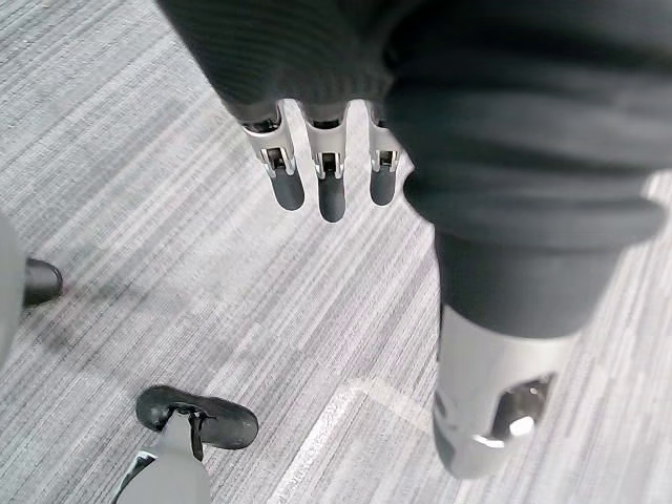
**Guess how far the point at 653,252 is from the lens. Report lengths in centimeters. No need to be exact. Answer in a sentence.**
I'd say 121 centimetres.

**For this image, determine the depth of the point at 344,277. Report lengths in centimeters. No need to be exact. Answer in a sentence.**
It's roughly 61 centimetres from the lens.

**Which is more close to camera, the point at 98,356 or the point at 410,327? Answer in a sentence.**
That would be the point at 98,356.

